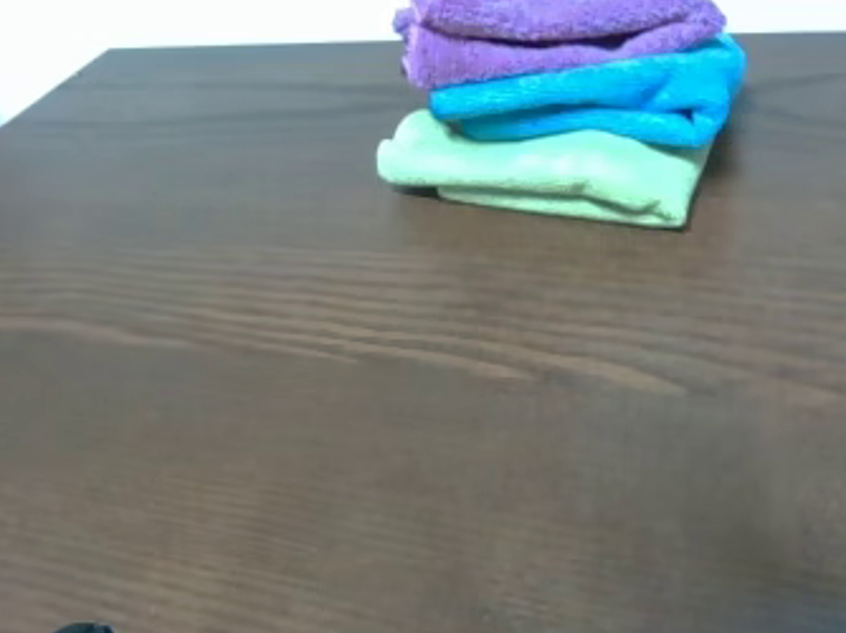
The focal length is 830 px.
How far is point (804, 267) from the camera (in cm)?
36.2
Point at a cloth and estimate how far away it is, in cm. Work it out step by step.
Position in the image: (588, 175)
Edge pixels: (378, 147), (692, 188)
Size in pixels = sqrt((692 - 378)^2 + (188 - 147)^2) = 317 px
Physical size: about 16.1 cm
Depth = focal length * physical size / size in pixels = 830 * 16.1 / 317 = 42.2 cm
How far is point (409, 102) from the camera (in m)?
0.53
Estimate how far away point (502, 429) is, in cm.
31.4
